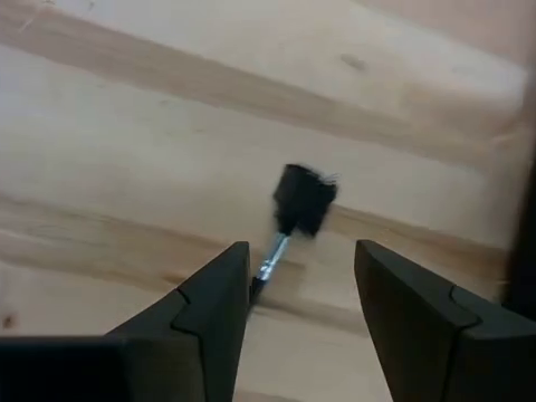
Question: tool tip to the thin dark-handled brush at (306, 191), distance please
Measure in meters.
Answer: The thin dark-handled brush at (306, 191) is located 0.051 meters from the end effector's fingertips.

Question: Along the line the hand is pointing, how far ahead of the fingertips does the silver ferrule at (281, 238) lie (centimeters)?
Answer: Measured along the approach axis, the fingertips are short of the silver ferrule at (281, 238) by 4.6 centimeters.

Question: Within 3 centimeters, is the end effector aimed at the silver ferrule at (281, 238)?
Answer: Yes

